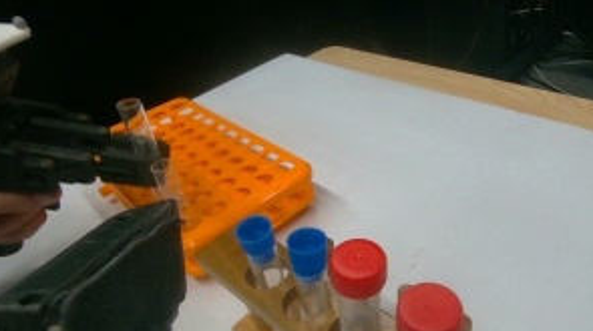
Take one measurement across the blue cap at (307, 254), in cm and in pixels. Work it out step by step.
Physical span ≈ 2.1 cm
Endpoints: (307, 227), (307, 279)
Span in pixels = 279 - 227 = 52 px
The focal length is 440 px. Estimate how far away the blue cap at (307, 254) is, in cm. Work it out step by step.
Distance = focal length * physical span / span in pixels = 440 * 2.1 / 52 = 17.8 cm
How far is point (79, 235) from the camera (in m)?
0.405
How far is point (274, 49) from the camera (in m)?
1.430
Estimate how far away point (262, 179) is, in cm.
36.1
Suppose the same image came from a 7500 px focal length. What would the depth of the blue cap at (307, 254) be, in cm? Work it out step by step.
Distance = focal length * physical span / span in pixels = 7500 * 2.1 / 52 = 302.9 cm
